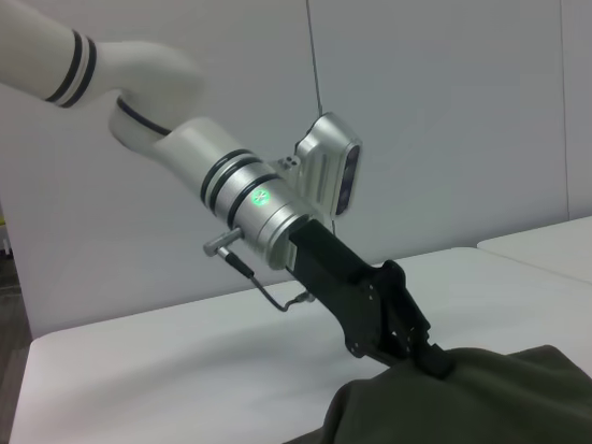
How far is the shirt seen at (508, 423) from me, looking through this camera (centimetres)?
40.4 cm
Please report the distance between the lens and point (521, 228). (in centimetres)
99.6 cm
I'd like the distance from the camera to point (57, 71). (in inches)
18.5 in
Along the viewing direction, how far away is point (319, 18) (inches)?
33.0 in
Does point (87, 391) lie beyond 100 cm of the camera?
no
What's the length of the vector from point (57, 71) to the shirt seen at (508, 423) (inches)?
15.2 in
